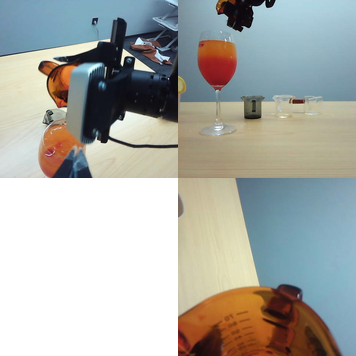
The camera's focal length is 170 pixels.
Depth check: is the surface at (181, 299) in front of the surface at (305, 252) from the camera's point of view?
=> yes
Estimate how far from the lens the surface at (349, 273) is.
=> 0.520 m
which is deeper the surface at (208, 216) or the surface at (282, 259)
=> the surface at (282, 259)
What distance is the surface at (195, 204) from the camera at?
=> 0.478 m
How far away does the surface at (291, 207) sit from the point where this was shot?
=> 0.618 m
